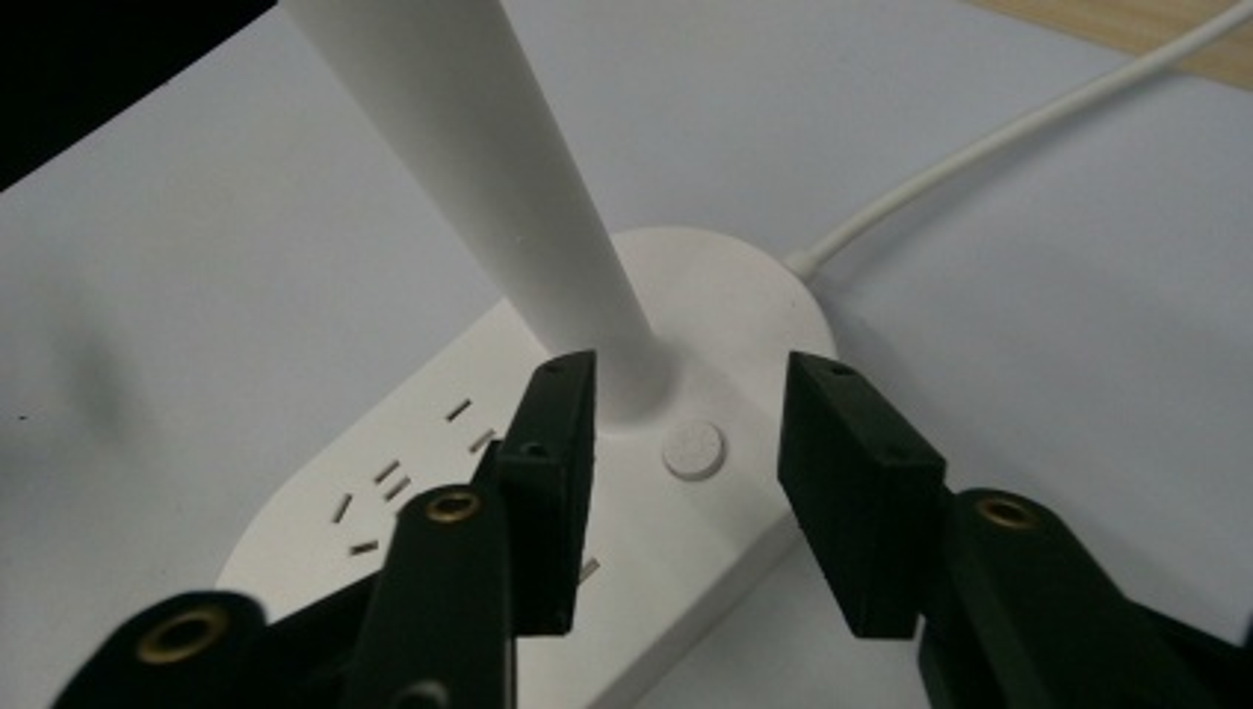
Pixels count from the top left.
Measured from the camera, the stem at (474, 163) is 3.4 inches away.
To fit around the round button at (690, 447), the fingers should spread 0.5 inches.
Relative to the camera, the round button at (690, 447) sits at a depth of 5.7 inches.
